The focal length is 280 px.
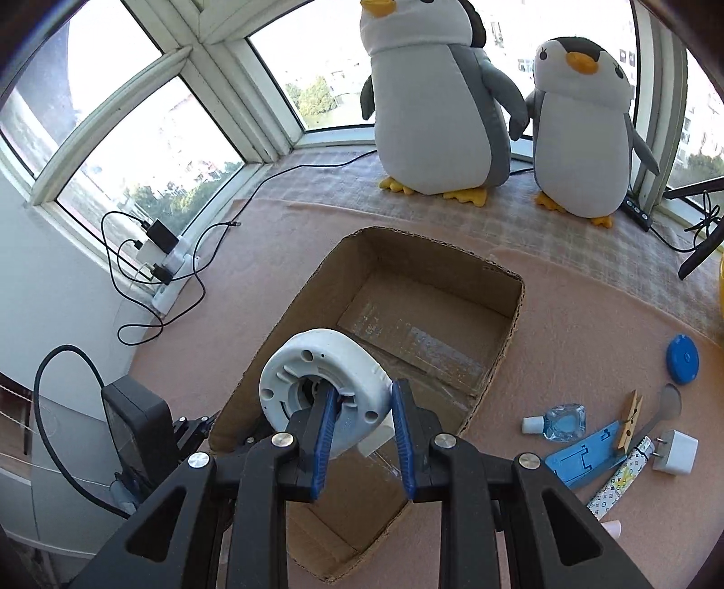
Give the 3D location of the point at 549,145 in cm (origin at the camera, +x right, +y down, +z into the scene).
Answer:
(19.3, -17.6, 20.2)

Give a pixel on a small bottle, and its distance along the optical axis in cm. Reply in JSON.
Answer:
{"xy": [559, 422], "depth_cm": 16.6}

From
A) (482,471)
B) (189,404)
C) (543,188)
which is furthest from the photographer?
(189,404)

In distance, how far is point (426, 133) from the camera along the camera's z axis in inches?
10.18

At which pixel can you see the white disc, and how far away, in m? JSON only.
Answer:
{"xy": [317, 363], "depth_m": 0.112}

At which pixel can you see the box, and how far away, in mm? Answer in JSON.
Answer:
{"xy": [453, 281], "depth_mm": 242}

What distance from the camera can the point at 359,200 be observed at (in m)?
0.380

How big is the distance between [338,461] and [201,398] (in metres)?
0.218

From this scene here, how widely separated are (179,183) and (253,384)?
1.679 feet

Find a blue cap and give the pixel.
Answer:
(682,359)

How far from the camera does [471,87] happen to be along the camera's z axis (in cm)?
19.6

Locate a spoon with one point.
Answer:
[665,408]

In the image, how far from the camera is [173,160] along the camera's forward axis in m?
0.426

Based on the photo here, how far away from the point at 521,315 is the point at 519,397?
0.075 m

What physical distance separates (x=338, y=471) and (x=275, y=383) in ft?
0.485

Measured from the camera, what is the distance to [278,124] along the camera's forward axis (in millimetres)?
493

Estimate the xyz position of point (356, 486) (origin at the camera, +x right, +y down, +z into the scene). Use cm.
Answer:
(-0.6, 14.5, 20.4)

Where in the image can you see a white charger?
(677, 453)

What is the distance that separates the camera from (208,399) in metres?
0.311

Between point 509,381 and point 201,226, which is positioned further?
point 201,226

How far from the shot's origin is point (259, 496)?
0.052m

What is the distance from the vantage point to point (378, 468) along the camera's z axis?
20.6 centimetres

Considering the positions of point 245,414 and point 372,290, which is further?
point 372,290
